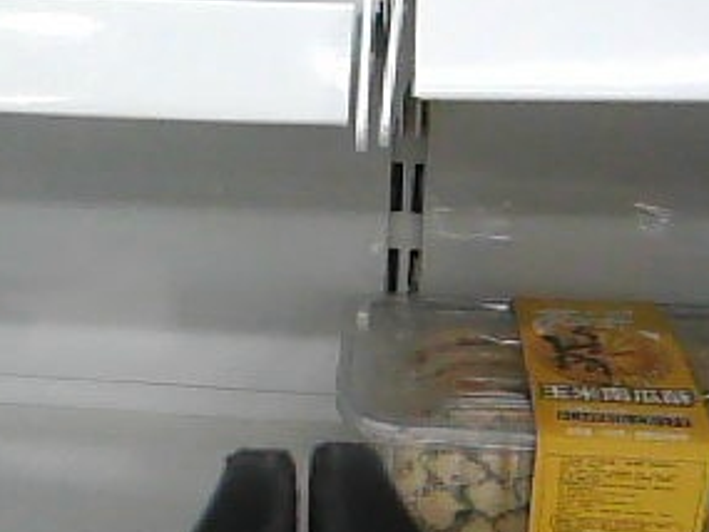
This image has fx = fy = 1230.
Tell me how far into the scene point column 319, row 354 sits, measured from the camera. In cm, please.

69.8cm

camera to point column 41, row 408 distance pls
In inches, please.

28.2in

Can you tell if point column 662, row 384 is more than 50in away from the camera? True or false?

False

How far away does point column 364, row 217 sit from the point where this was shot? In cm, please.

66.9cm

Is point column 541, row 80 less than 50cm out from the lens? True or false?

True

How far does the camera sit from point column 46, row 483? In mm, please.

646mm

